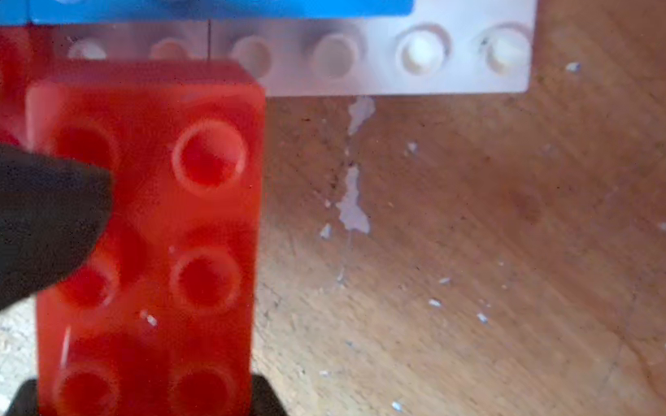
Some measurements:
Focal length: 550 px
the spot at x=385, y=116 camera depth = 14.5 cm.
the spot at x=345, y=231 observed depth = 15.2 cm.
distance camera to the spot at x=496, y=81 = 14.4 cm.
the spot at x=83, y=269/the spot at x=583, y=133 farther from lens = The spot at x=583, y=133.
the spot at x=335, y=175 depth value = 14.6 cm.
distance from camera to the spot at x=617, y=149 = 16.3 cm.
